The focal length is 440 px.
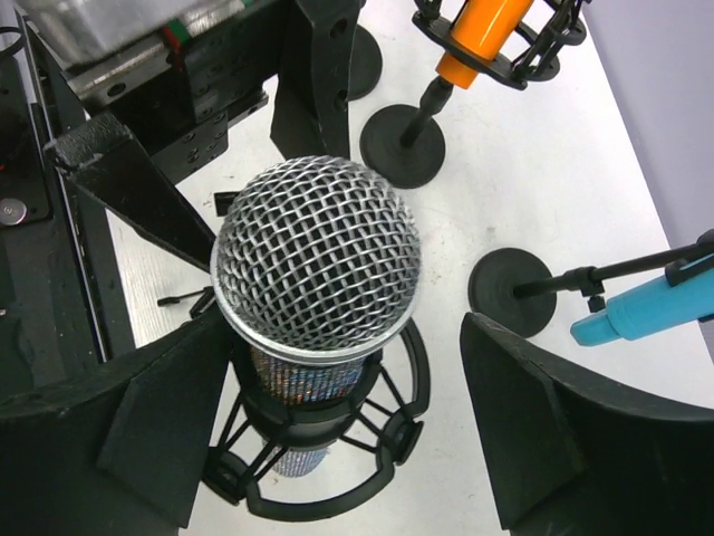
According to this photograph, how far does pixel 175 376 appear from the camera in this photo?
0.103 meters

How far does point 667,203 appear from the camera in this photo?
0.609 meters

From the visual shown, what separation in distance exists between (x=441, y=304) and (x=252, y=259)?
0.455 m

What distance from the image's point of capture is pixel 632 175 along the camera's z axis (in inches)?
24.39

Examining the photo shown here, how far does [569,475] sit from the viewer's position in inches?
3.00

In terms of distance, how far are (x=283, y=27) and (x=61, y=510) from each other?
0.483 ft

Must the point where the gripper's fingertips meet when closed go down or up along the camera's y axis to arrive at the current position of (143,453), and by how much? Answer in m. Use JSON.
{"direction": "down", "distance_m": 0.019}

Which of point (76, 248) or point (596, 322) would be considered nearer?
point (596, 322)

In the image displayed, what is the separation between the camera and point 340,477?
482 mm

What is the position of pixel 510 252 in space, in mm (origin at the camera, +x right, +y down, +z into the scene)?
(195, -17, 550)

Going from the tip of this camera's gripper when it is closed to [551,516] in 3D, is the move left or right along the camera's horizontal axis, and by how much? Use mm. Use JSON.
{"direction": "right", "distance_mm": 41}

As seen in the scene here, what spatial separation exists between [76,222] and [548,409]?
0.534m

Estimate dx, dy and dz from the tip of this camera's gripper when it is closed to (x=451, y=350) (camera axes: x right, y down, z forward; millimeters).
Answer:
(119, 82, 380)

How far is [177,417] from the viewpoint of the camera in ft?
0.340

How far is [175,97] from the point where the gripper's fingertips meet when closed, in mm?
100

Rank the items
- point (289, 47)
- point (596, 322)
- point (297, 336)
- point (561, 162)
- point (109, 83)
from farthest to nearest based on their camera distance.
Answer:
point (561, 162) > point (596, 322) > point (289, 47) > point (109, 83) > point (297, 336)

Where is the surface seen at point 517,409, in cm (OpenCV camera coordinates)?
(3.7, 3.3, 10.0)

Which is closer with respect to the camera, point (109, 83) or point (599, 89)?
point (109, 83)

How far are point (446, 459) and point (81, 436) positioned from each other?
0.504 meters

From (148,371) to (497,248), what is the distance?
525 millimetres

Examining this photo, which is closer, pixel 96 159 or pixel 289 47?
pixel 96 159

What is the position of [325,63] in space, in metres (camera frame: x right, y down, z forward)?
(-0.010, -0.071, 0.152)

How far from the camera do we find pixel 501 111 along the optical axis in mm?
600

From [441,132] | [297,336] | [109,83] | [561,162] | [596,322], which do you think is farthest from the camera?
[561,162]

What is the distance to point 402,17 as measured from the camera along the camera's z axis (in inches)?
23.52

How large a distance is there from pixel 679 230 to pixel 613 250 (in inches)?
4.11

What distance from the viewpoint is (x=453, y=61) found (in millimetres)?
268
